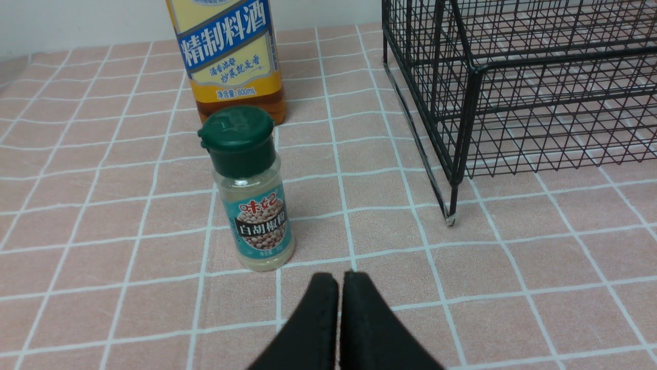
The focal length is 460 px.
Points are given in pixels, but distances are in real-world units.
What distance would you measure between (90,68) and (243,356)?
1.340 feet

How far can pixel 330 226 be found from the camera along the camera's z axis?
322 millimetres

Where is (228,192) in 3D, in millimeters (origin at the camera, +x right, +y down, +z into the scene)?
(-56, 1, 253)

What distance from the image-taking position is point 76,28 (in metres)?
0.537

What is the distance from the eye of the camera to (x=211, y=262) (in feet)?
0.997

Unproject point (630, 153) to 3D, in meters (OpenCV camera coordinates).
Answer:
(0.231, -0.028, 0.359)

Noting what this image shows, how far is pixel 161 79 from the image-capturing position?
487 mm

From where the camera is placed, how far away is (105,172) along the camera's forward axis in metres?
0.379

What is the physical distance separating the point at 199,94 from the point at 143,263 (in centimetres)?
14.6

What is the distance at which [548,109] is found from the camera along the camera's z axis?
38.4 cm

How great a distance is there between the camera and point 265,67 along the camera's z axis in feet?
1.226

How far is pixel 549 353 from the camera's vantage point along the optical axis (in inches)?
9.56

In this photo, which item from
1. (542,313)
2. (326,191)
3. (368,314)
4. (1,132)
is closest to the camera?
(368,314)

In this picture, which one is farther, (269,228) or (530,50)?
(530,50)

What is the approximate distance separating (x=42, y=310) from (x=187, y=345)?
9.9cm

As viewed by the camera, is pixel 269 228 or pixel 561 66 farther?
pixel 561 66

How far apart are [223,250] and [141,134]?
0.556 feet

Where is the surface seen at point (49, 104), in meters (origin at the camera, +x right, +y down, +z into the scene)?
(-0.278, -0.086, 0.461)

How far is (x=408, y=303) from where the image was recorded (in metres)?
0.271

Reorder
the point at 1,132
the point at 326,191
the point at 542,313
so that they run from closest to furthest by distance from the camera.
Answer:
1. the point at 542,313
2. the point at 326,191
3. the point at 1,132

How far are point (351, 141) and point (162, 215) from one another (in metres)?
0.163

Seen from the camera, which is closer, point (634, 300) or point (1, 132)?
point (634, 300)

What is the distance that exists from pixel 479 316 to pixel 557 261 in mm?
68
